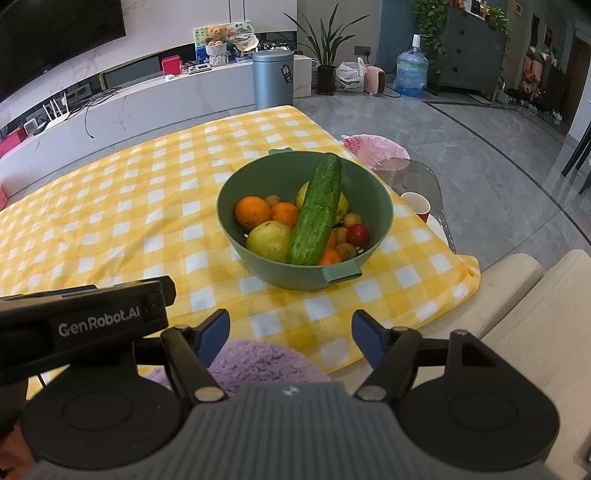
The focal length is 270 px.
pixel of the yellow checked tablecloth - (148, 206)
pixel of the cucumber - (317, 210)
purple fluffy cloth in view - Yes
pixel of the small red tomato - (358, 233)
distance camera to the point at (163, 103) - 1429 millimetres
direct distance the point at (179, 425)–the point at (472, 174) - 1576 millimetres
